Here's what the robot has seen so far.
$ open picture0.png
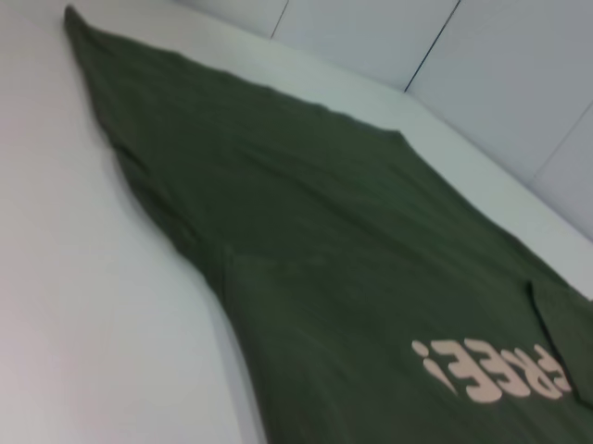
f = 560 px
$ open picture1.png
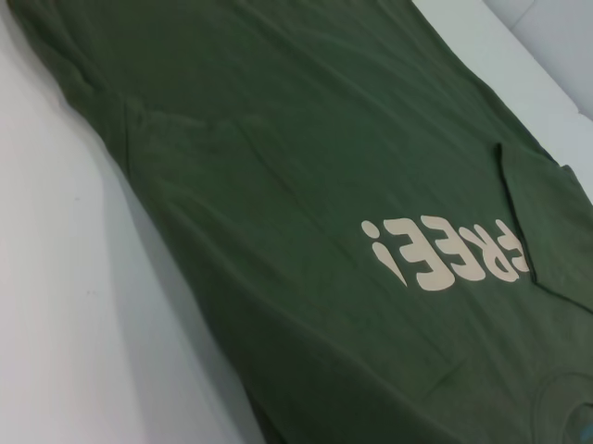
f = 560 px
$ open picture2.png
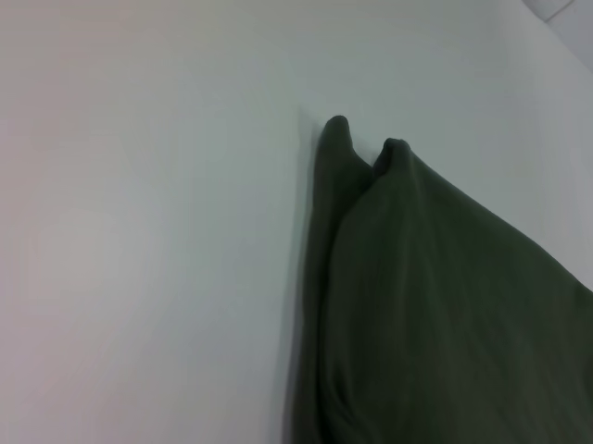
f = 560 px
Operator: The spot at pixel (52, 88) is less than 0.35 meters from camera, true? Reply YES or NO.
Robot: YES.
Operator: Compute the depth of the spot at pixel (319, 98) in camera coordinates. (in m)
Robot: 0.335 meters.
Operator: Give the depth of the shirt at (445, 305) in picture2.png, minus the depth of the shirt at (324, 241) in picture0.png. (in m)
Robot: -0.155 meters.
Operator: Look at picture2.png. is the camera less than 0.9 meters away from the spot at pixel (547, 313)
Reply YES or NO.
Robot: YES.
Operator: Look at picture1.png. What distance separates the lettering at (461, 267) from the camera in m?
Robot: 0.366 meters.
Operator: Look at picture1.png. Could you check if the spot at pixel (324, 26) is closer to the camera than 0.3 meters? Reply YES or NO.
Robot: NO.
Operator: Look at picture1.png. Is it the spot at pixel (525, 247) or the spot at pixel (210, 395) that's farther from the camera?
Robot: The spot at pixel (525, 247).
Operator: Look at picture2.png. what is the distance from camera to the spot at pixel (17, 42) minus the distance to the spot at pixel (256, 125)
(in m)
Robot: -0.071 meters.
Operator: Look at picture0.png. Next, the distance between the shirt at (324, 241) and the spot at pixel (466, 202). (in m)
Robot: 0.352 meters.
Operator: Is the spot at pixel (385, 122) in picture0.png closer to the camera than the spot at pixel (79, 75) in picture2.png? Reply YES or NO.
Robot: NO.
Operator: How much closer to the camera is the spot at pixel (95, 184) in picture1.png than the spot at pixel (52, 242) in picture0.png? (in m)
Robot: 0.056 meters.
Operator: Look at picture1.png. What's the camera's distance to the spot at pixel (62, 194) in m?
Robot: 0.238 meters.
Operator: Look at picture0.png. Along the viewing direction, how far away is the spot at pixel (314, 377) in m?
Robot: 0.305 meters.
